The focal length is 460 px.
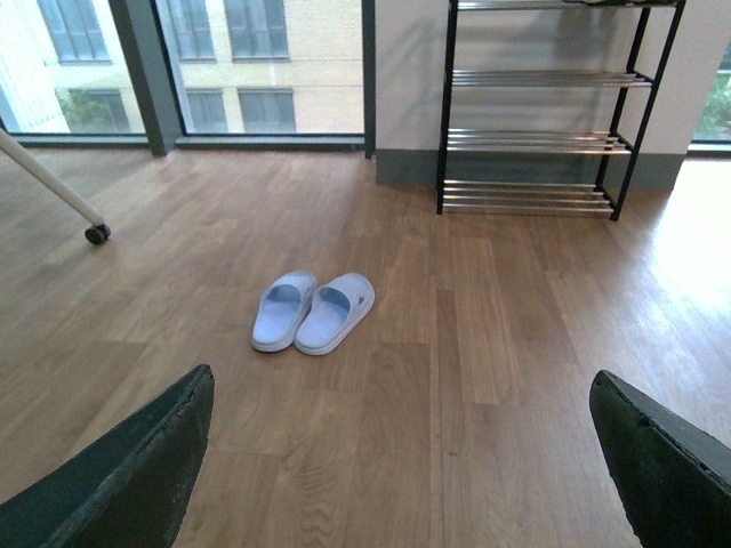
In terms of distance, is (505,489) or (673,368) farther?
(673,368)

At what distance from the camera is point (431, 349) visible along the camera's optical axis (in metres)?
0.83

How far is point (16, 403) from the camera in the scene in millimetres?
746

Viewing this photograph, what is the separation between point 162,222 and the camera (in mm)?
1318

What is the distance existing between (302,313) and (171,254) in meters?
0.48

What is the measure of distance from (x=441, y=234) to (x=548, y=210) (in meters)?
0.35

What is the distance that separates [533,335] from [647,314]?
25.5cm

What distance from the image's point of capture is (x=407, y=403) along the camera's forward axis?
730mm

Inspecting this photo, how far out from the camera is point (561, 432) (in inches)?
26.77

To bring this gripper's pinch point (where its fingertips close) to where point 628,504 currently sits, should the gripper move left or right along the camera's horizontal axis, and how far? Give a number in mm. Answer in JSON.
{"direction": "right", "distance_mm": 44}

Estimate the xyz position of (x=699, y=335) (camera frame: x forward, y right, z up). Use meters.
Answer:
(0.853, 0.632, -0.105)

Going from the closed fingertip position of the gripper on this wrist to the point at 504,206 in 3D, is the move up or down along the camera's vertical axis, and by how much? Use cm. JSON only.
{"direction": "up", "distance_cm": 23.9}

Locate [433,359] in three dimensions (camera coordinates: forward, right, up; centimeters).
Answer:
(81.3, 12.1, -14.2)

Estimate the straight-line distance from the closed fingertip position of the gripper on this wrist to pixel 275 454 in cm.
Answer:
62.1

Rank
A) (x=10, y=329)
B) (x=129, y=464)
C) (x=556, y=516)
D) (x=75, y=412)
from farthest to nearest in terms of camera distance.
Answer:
1. (x=10, y=329)
2. (x=75, y=412)
3. (x=556, y=516)
4. (x=129, y=464)

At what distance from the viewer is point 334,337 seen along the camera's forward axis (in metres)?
0.83

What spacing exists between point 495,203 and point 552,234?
20.7 centimetres

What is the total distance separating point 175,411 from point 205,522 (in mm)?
601

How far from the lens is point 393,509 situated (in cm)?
58.7

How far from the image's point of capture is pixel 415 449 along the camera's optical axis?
2.168 feet

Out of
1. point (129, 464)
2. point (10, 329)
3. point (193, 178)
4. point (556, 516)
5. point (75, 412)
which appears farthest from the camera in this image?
point (193, 178)

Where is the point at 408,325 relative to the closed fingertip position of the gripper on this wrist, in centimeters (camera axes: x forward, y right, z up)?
(79.2, 7.5, -6.8)

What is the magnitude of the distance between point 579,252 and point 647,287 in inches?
7.14

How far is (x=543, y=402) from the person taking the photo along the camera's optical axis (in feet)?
2.39

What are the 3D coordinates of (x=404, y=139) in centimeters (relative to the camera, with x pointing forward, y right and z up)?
(139.8, 12.0, 43.0)

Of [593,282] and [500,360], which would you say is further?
[593,282]

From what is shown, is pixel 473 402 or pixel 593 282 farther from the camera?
pixel 593 282
